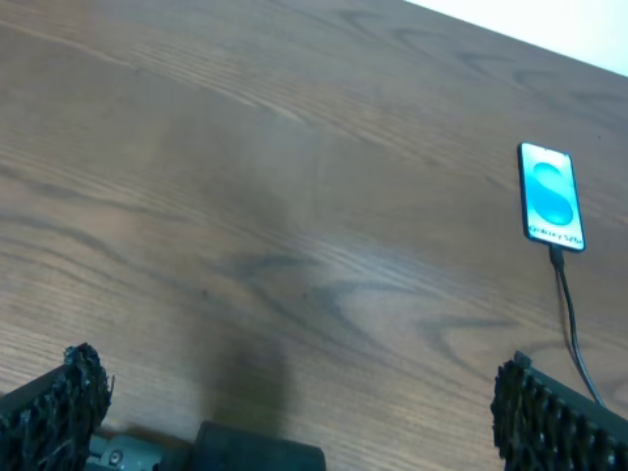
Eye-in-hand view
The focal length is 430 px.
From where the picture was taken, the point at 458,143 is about 58 cm away.
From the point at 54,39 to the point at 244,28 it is 24 cm.
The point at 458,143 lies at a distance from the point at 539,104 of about 19 cm.
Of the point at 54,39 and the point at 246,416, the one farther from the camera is the point at 54,39.
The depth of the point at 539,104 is 65 cm.
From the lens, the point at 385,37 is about 66 cm away.
